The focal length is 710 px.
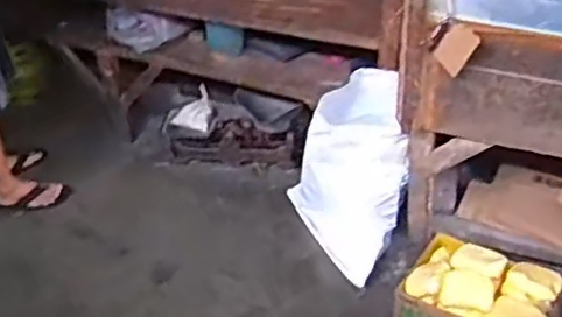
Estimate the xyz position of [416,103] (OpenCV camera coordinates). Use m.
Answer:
(0.323, -0.131, 1.670)

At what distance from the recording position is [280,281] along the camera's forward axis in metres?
2.043

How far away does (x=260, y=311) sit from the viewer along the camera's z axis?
1934 millimetres

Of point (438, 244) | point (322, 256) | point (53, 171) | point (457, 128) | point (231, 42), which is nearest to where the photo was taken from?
point (457, 128)

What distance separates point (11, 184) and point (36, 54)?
48.8 cm

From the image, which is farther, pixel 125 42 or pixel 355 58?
pixel 125 42

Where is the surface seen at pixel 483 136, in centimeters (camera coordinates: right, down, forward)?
(48.8, -5.2, 168.8)

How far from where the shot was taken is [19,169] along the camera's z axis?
2.545m

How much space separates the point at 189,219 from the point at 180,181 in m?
0.151

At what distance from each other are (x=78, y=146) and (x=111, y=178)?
0.583 feet

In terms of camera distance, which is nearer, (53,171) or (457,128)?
(457,128)

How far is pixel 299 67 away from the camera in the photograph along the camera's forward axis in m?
2.255

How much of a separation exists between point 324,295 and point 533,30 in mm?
931

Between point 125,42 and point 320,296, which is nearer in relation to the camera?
point 320,296

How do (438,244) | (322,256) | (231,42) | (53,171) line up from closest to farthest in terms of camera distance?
1. (438,244)
2. (322,256)
3. (231,42)
4. (53,171)

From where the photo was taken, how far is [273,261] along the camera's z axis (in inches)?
82.48

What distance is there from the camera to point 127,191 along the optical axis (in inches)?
95.46

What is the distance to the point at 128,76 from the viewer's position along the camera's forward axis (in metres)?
2.489

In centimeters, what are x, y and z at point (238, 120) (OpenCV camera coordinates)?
(-14.3, -12.7, 239.1)

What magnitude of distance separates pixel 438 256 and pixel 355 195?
1.089 feet

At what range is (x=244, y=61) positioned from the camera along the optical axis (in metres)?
2.328

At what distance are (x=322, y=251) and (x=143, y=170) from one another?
2.537ft

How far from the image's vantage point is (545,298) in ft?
5.530
